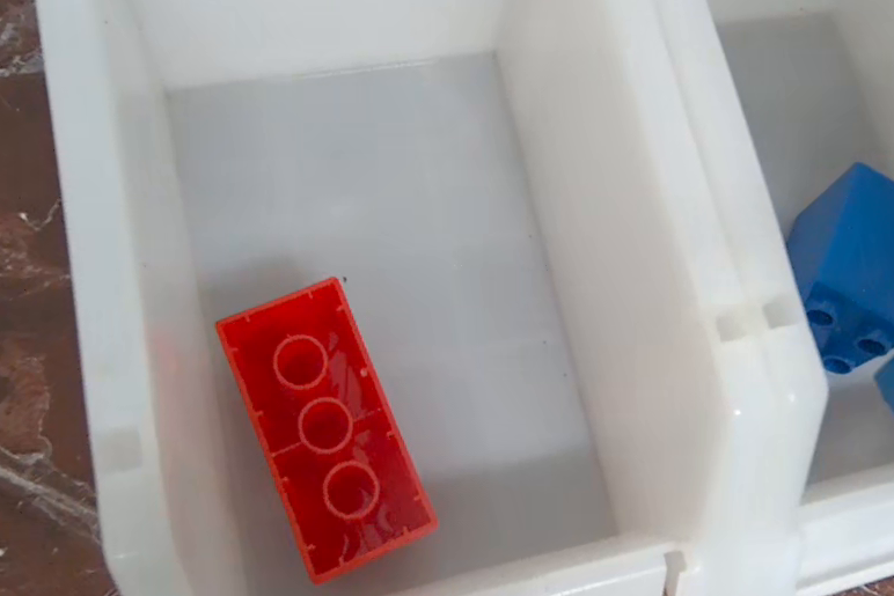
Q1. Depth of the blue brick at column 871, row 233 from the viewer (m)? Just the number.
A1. 0.212

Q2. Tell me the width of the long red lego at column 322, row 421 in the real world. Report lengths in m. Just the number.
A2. 0.031

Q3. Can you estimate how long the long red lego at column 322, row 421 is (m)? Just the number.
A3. 0.064

